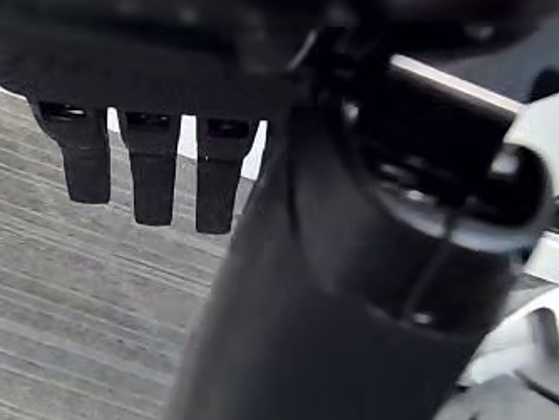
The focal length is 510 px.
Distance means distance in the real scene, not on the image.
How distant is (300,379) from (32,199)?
639mm

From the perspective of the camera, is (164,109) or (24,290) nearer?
(164,109)

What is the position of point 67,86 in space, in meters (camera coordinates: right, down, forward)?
(-0.032, -0.019, 0.074)

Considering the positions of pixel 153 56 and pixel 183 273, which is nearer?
pixel 153 56

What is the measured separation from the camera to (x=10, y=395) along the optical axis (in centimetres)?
53.6

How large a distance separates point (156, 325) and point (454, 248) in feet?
1.928

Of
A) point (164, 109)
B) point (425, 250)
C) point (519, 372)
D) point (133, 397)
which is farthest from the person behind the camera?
point (133, 397)

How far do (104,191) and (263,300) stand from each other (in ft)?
0.326

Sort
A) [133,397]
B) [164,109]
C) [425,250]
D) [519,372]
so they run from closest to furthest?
1. [425,250]
2. [164,109]
3. [519,372]
4. [133,397]

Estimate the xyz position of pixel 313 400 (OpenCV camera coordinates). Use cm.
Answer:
(0.4, 2.5, 6.5)

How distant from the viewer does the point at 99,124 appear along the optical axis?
0.114 metres

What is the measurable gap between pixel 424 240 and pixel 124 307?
1.949 ft

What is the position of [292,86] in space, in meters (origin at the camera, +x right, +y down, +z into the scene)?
(0.001, -0.015, 0.061)

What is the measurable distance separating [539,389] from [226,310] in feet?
0.265

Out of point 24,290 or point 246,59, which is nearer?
point 246,59

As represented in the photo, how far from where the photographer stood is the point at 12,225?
23.70 inches

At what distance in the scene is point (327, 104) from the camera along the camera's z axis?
5.8 cm

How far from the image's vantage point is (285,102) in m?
0.069

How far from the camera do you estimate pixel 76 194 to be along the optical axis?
0.477 feet

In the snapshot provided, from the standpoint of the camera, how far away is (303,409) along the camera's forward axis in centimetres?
6.6

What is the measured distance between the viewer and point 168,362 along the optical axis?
0.587m

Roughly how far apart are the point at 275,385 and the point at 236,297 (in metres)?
0.012

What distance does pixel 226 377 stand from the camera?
2.68 inches
